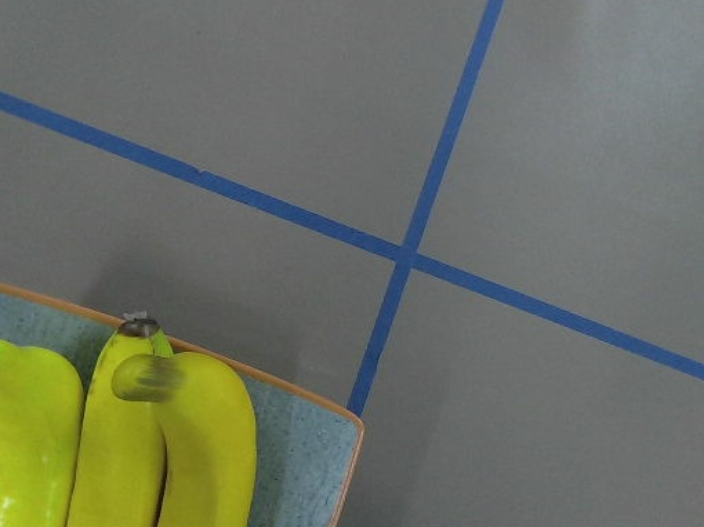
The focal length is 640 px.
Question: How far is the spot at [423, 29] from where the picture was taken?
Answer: 415 mm.

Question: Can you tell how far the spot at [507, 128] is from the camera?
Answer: 417 mm.

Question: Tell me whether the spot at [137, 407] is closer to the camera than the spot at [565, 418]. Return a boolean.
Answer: True

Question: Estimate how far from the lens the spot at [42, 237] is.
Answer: 364 mm.

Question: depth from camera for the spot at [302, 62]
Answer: 399 mm.

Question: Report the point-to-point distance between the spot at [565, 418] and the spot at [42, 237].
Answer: 330 mm.

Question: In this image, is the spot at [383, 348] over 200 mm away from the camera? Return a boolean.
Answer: True

